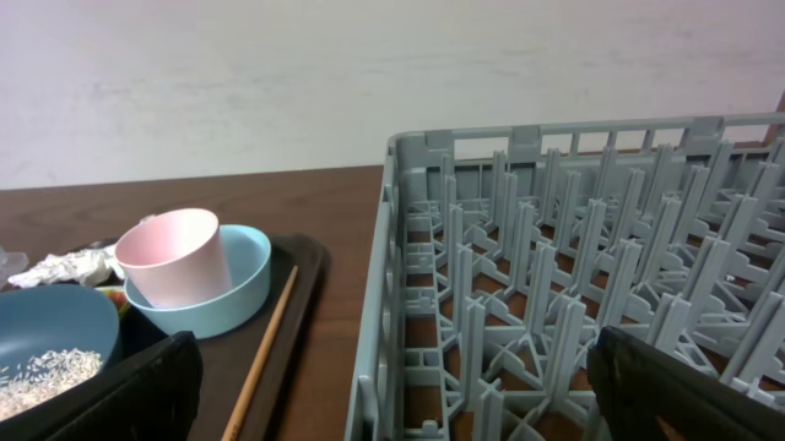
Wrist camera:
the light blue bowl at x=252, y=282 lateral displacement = 113 millimeters to the left
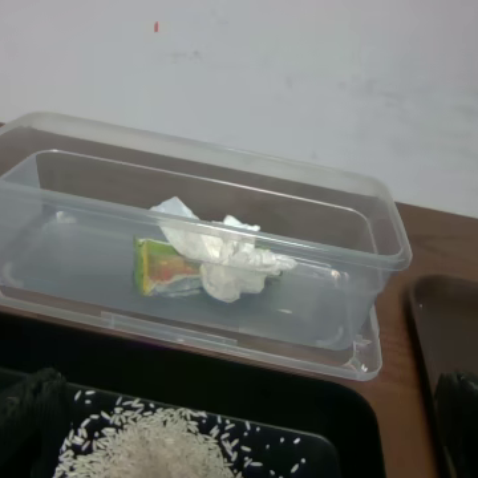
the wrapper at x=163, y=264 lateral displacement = 63 millimeters to the left
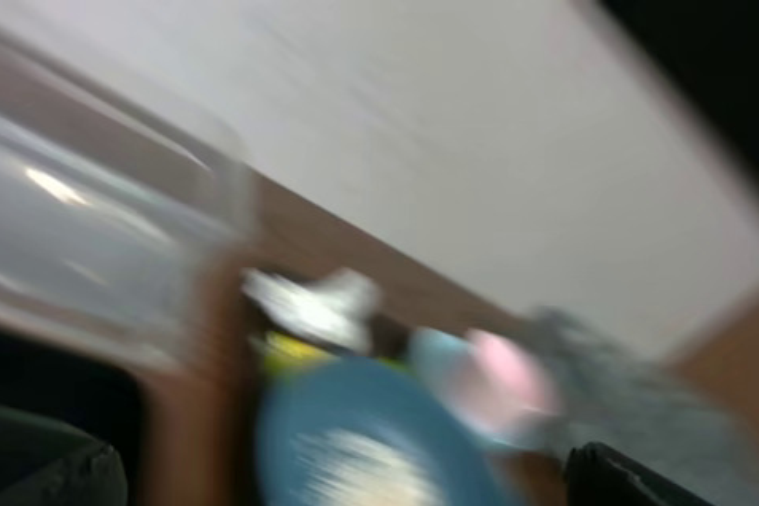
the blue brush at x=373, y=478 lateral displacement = 20 millimeters to the right
